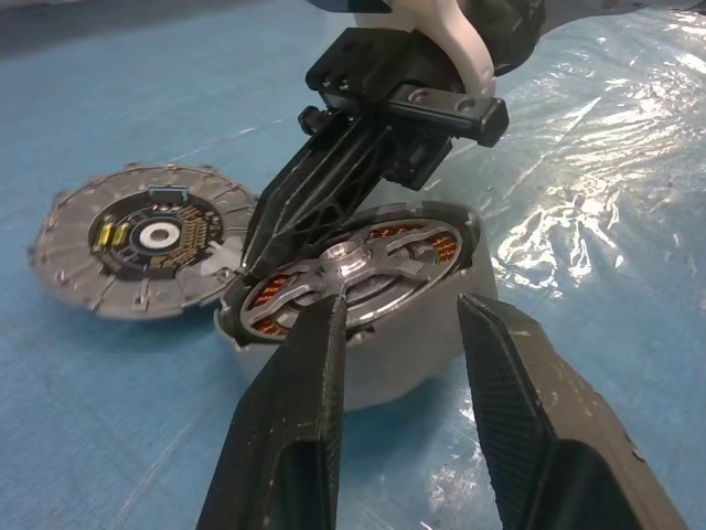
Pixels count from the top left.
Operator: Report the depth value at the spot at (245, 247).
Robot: 0.151 meters
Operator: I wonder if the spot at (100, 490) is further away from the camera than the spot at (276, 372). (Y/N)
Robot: Y
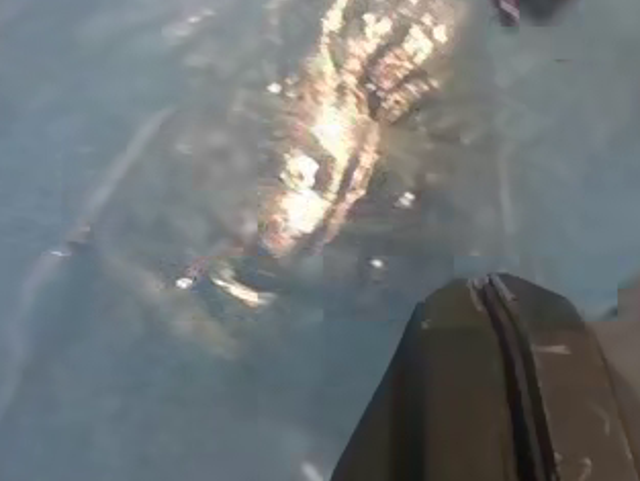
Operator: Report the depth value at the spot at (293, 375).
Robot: 0.173 meters
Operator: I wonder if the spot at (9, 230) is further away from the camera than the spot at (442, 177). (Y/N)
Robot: N
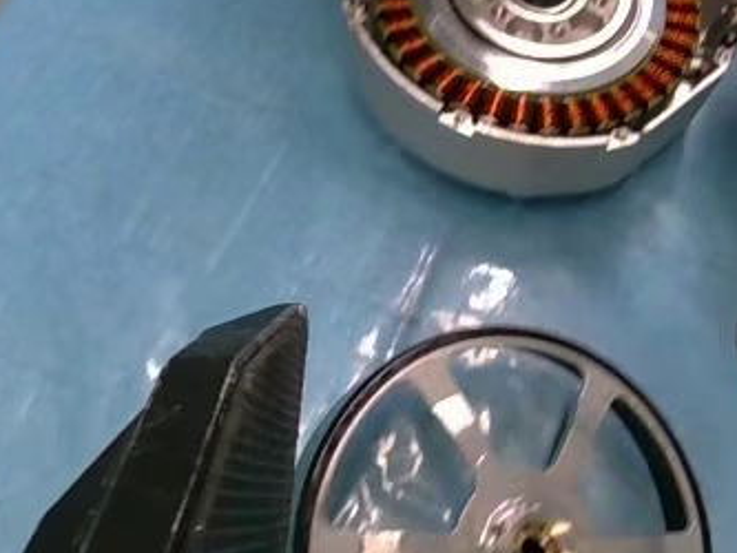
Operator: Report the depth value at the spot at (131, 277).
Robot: 0.214 meters
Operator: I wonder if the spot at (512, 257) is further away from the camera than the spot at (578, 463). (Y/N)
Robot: Y
